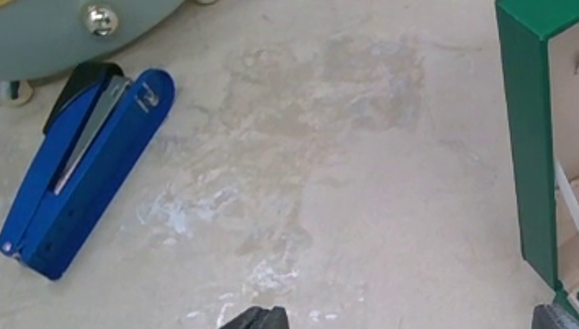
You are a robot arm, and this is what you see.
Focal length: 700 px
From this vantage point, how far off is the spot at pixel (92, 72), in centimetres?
52.5 centimetres
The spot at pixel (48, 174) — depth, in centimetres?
48.6 centimetres
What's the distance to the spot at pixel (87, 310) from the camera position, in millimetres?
465 millimetres
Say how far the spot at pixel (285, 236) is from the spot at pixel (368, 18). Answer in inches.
7.2 inches
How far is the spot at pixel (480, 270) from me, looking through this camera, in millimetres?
421 millimetres
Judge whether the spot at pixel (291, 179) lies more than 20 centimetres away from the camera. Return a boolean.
true
